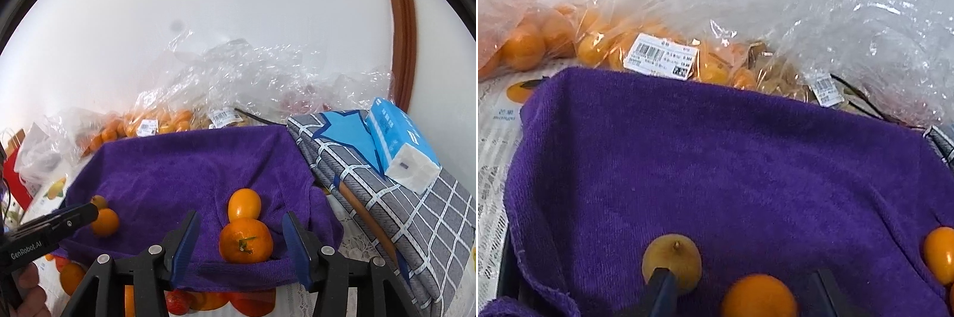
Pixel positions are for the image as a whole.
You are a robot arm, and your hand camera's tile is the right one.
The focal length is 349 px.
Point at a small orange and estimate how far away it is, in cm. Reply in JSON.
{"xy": [760, 314], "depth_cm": 11.9}
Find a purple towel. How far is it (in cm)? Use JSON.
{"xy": [726, 164], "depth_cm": 23.2}
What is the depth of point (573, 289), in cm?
13.4
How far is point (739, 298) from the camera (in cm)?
12.3
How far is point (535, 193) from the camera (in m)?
0.13
